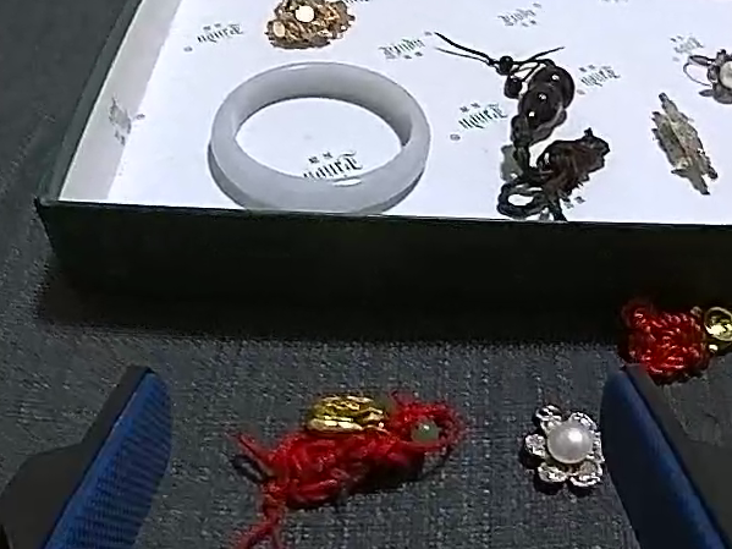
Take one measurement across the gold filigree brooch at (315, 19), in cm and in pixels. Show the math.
True size ≈ 3.4 cm
Endpoints: (269, 19), (353, 19)
Apparent size = 353 − 269 = 84 px
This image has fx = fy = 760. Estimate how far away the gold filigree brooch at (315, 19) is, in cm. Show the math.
Depth = focal length × true size / apparent size = 760 × 3.4 / 84 = 30.8 cm
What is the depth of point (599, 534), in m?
0.152
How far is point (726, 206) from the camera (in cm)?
23.4
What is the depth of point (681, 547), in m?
0.079
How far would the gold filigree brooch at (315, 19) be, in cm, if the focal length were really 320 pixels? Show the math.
Depth = focal length × true size / apparent size = 320 × 3.4 / 84 = 13.0 cm
